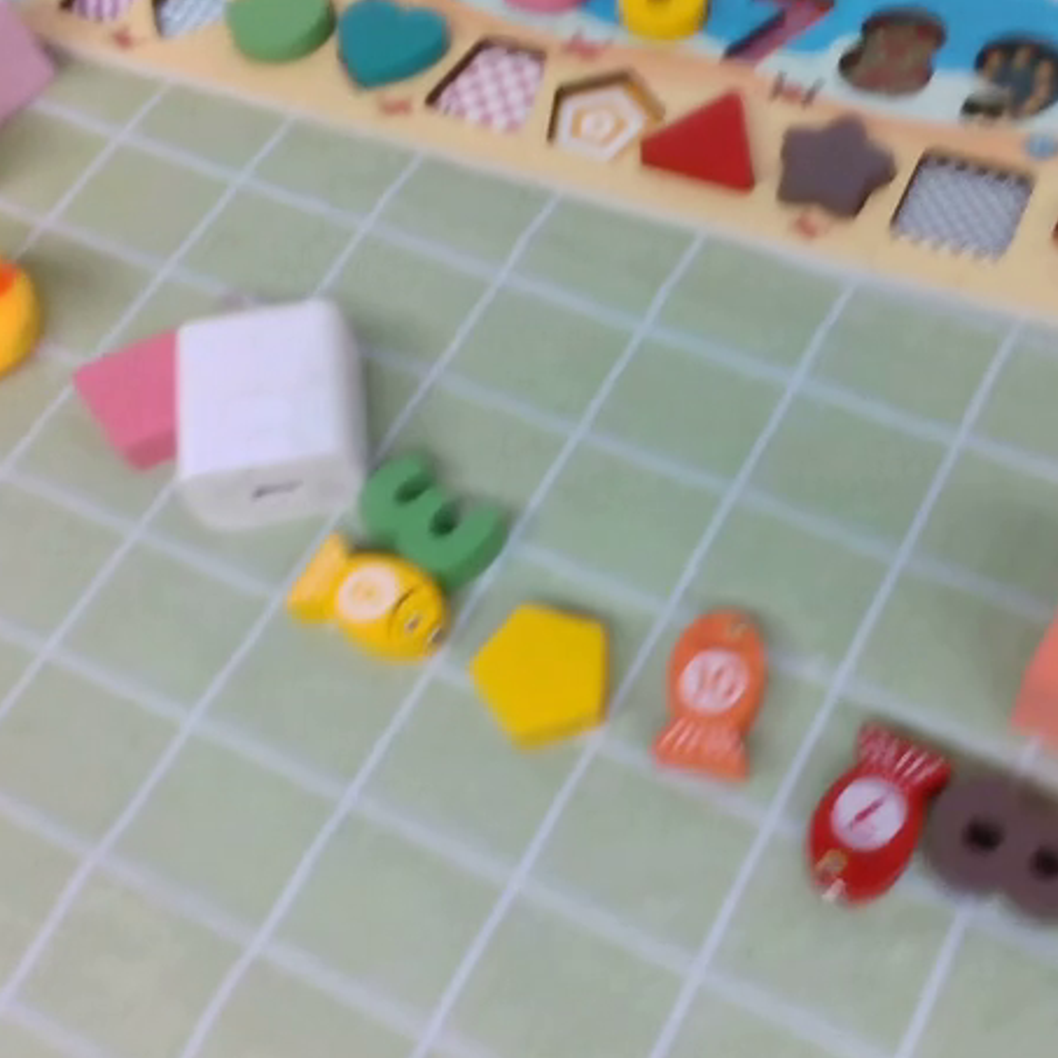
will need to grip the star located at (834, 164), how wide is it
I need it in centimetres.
3.3 cm
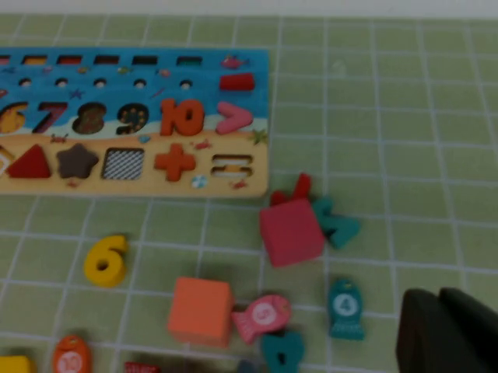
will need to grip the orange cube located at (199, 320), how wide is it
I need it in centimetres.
3.9 cm
